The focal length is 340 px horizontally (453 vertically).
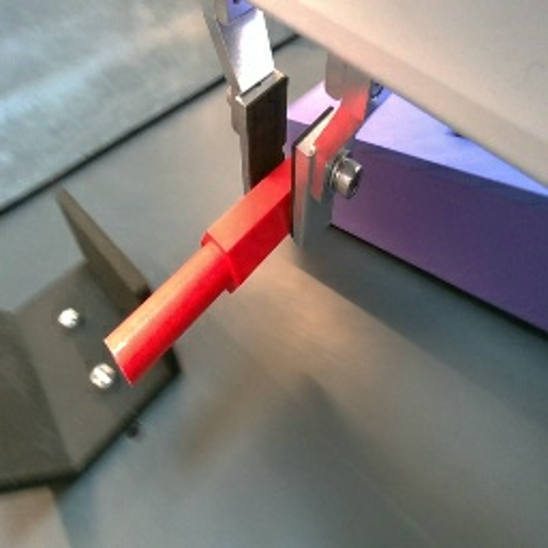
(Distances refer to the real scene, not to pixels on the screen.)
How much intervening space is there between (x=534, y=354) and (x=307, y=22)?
15.2cm

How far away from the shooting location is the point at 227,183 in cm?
28.7

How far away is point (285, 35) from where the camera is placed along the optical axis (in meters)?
0.506

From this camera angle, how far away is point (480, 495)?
0.121m

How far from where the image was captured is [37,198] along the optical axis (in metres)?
0.331

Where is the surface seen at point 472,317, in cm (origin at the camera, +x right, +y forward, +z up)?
(10.3, 16.7, -1.7)

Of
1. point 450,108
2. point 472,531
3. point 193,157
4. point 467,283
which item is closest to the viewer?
point 450,108

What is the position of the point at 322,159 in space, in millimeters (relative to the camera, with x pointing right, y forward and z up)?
(20, 121, 31)

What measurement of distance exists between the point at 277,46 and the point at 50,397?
46.6cm

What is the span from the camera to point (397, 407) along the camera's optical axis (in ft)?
0.479

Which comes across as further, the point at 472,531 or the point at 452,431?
the point at 452,431

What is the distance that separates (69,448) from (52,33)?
1.222ft

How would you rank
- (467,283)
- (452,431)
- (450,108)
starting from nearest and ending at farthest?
(450,108) → (452,431) → (467,283)

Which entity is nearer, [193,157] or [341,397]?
[341,397]

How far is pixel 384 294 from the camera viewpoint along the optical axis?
18.6 centimetres

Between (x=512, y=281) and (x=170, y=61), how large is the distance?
0.410m

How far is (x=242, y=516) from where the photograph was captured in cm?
13.0

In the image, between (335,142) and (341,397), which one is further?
(341,397)

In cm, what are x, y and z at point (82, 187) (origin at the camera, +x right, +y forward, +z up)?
(-18.4, 32.9, 6.4)

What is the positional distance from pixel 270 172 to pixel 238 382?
79 mm

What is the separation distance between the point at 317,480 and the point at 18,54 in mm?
429

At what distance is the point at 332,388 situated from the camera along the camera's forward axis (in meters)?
0.157

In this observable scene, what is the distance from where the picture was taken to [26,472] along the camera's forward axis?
5.22 inches
